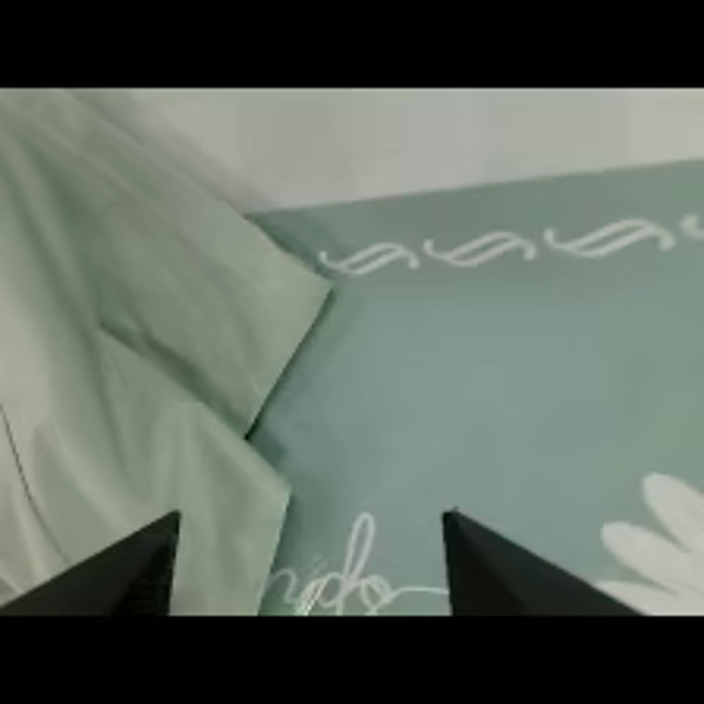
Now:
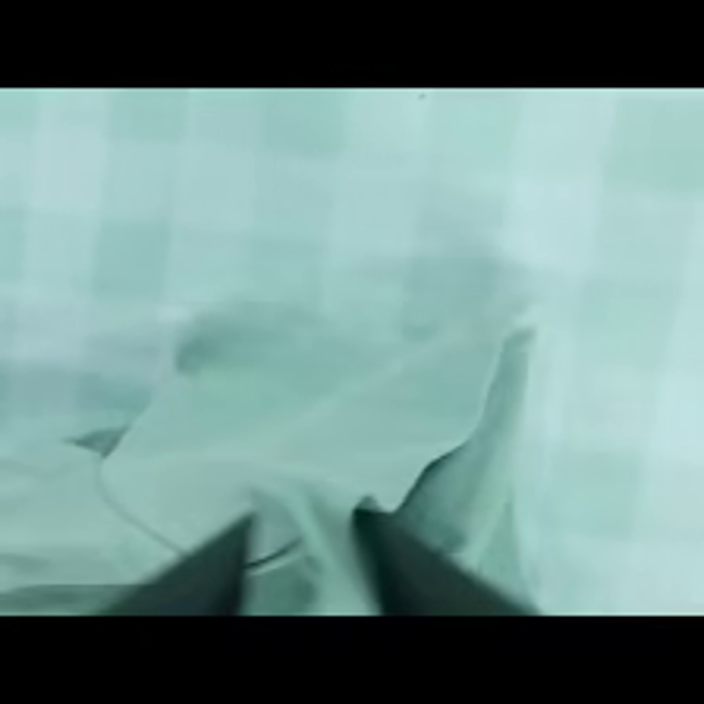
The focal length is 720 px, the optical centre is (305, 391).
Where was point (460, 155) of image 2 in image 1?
out of view
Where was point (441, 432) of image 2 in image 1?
out of view
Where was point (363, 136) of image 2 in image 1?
out of view
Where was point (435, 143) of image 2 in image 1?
out of view
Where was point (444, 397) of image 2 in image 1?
out of view
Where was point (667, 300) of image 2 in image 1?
out of view
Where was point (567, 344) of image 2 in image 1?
out of view
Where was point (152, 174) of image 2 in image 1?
out of view
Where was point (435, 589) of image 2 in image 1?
on the gripper
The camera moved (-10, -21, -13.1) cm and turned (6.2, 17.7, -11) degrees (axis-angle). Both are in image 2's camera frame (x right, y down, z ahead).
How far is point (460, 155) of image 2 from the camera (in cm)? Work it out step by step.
Match in image 1: out of view, so can't triangulate
Depth by eye: about 32.0 cm
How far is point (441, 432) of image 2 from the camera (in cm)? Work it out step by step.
Match in image 1: out of view, so can't triangulate
Depth by eye: about 30.4 cm
